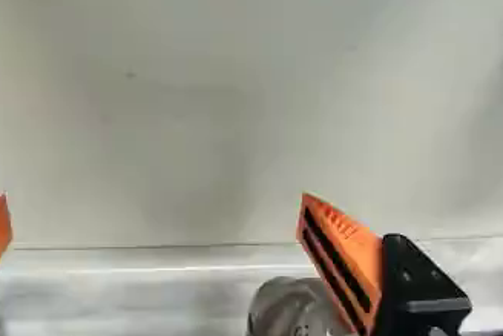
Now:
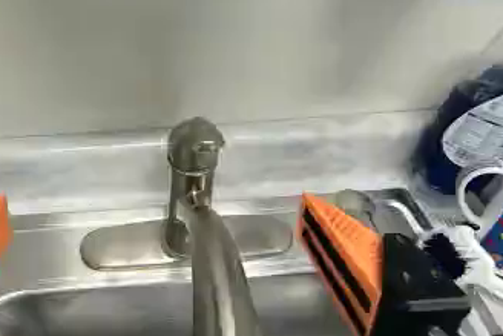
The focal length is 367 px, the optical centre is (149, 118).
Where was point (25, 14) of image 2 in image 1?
[65, 121]
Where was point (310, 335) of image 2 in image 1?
out of view
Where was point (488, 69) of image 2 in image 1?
out of view
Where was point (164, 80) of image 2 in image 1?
[234, 197]
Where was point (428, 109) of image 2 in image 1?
out of view
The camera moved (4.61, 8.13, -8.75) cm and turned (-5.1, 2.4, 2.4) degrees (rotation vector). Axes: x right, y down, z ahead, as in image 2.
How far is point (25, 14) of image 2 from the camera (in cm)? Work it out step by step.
Match in image 1: (65, 121)
Lens distortion: small
With the camera's turn undone = (65, 121) rotated by (5.1, -2.4, -2.4) degrees = (48, 92)
Parallax in y = 92 - 14 = 78 px
Pixels from centre = 92 - 118 = -26 px
Depth = (focal length × move down - pixels from centre × move ahead) / parallax = (367 × 8.13 - (-26) × (-8.75)) / 78 = (2983.71 - 227.5) / 78 = 2756.21 / 78 = 35.3 cm
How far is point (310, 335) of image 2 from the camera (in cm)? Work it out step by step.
Match in image 1: out of view, so can't triangulate
Depth ≈ 50.2 cm
